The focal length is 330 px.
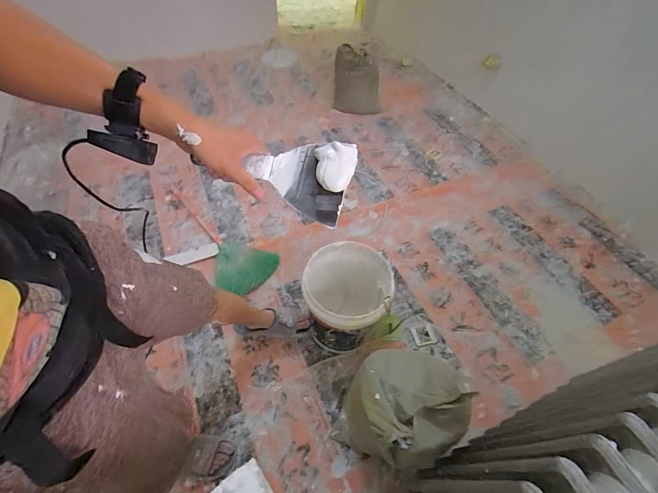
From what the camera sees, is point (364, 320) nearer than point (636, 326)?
Yes

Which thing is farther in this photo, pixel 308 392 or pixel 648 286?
pixel 648 286

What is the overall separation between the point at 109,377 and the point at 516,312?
1.499 metres

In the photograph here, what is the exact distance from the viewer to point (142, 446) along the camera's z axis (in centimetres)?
57.9

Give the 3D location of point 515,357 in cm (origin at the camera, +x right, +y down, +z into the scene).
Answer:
(74.5, 44.5, 130.0)

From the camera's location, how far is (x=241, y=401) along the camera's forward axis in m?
1.162

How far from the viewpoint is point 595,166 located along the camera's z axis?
1.856 meters

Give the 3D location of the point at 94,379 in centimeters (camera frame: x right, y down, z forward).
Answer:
(-34.0, 19.3, 47.2)

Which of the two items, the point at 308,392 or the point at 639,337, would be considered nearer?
the point at 308,392

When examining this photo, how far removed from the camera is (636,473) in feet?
1.299

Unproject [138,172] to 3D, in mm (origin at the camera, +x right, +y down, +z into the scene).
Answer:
(-1066, -415, 1819)

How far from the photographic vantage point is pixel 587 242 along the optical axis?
66.19 inches

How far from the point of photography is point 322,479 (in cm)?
103.5

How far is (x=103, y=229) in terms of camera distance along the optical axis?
0.558 metres

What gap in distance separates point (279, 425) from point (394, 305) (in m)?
0.658

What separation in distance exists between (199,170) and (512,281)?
1782mm

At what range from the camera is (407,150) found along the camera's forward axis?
205.2cm

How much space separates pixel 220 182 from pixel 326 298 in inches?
34.38

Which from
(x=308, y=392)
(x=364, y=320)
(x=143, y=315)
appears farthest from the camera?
(x=308, y=392)

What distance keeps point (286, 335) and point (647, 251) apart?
199.6 cm

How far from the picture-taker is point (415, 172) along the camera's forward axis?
6.471ft

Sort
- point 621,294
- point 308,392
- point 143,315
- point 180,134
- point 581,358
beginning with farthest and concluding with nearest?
point 621,294 → point 581,358 → point 308,392 → point 143,315 → point 180,134

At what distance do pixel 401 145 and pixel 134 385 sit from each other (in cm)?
195.6
